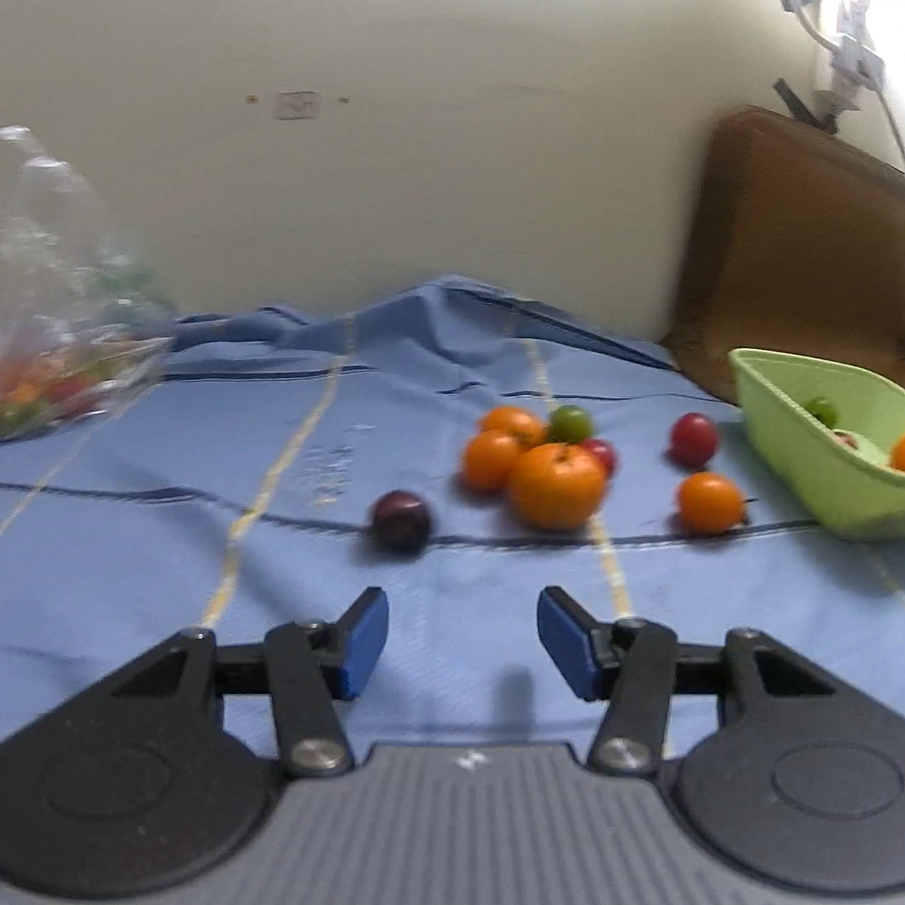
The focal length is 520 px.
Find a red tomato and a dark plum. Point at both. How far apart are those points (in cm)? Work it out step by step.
Red tomato: pixel (693, 437), depth ≈ 27.2 cm
Dark plum: pixel (400, 521), depth ≈ 20.3 cm
Offset across the image ≈ 15.7 cm
Depth offset = 27.2 − 20.3 = 6.9 cm
Total distance = √(offset across the image² + depth offset²) = √(15.7² + 6.9²) = 17.1 cm
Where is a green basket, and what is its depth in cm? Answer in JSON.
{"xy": [862, 505], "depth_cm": 20.6}
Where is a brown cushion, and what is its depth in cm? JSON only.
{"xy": [806, 258], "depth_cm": 40.4}
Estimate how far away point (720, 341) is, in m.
0.453
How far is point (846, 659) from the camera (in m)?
0.162
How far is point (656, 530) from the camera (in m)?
0.230
